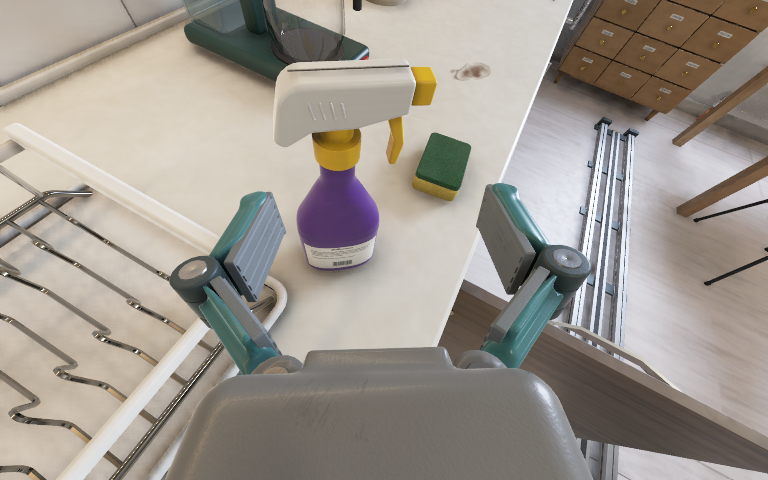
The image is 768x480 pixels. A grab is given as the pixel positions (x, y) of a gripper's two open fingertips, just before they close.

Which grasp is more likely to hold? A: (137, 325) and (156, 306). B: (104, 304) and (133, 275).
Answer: B

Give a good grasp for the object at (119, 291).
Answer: [[96, 293], [120, 272]]

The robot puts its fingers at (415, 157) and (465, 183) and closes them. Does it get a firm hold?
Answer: Yes

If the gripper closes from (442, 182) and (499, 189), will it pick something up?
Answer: No

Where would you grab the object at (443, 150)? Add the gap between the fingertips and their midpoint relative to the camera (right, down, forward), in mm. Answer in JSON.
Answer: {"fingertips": [[413, 161], [467, 179]], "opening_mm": 86, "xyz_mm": [84, -104, 422]}

